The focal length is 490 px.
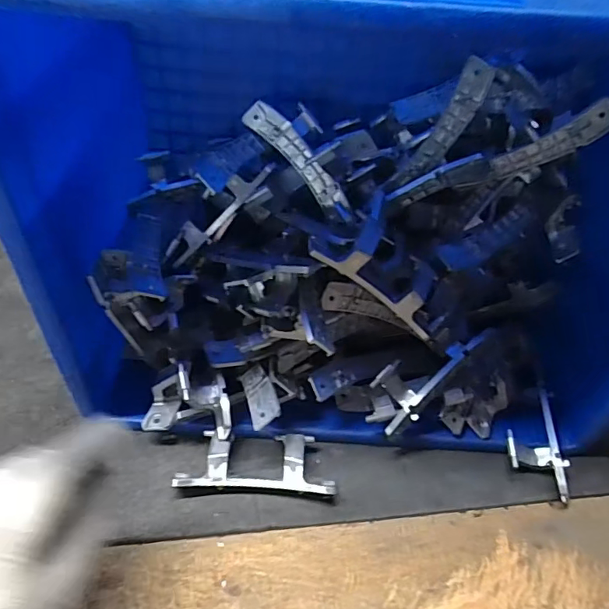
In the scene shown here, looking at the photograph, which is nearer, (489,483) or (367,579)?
(367,579)

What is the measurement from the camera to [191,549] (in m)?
0.438

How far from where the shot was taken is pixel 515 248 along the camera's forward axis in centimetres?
56.4

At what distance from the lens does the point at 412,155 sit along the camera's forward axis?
49.7 centimetres

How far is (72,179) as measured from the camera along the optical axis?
425 millimetres

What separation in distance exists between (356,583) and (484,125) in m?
0.464

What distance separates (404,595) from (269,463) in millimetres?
167

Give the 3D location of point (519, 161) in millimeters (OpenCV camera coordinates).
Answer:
(209, -139, 482)

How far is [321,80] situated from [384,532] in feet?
1.524

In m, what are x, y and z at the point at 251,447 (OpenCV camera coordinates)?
(-0.056, 0.149, 0.516)

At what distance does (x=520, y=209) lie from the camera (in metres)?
0.534

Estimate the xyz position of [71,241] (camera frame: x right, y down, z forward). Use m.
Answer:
(-0.201, -0.055, 0.427)

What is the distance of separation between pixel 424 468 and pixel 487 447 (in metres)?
0.069

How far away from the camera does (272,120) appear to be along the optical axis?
1.620 feet

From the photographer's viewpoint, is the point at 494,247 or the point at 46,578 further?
the point at 494,247

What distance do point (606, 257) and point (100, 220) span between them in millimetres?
507

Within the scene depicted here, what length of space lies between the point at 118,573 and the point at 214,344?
0.213 meters

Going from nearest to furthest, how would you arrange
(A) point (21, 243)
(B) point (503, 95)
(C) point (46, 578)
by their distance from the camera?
(C) point (46, 578) < (A) point (21, 243) < (B) point (503, 95)

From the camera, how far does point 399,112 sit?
0.519 meters

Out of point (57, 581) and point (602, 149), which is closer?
point (57, 581)

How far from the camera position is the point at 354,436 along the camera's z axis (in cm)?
51.5

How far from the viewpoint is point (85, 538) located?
30.3 cm

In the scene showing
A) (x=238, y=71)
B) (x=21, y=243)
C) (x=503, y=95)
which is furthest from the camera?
(x=238, y=71)
